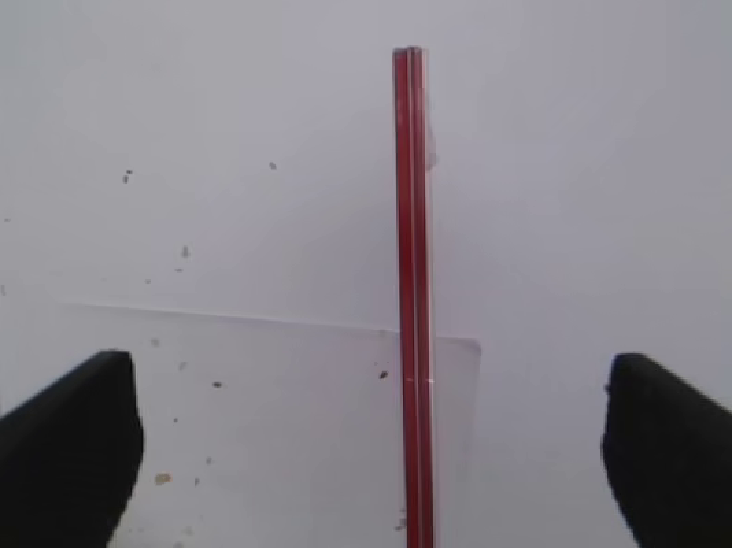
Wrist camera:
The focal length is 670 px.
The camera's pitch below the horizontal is 80°.
